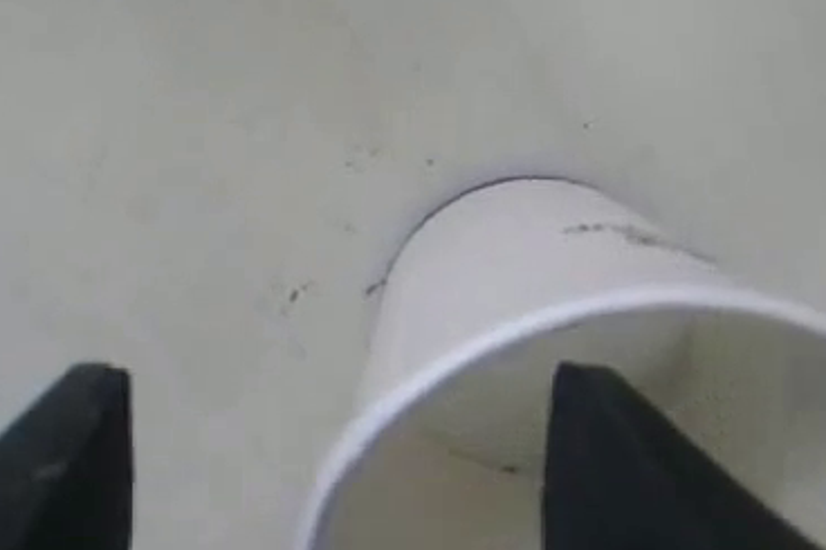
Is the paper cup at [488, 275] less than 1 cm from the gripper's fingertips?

no

